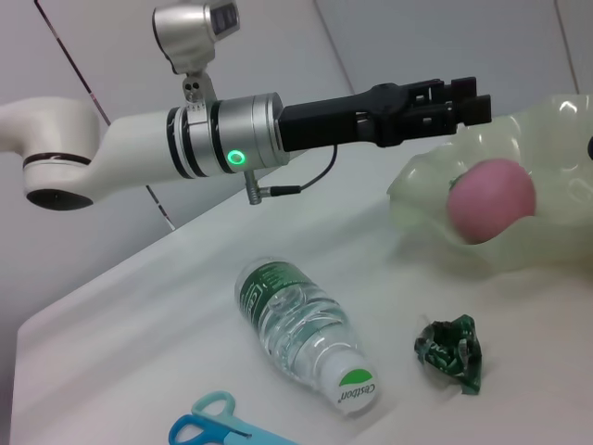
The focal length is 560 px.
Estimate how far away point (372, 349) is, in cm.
39.6
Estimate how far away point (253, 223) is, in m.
0.709
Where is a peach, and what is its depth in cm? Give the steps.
Position in the image: (491, 198)
Edge pixels: (450, 220), (528, 176)
Size in the image = sqrt((528 - 450)^2 + (220 - 176)^2) = 90 px
Actual size ≈ 6.6 cm
Distance = focal length * actual size / size in the image = 560 * 6.6 / 90 = 41.1 cm
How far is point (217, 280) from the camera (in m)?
0.605
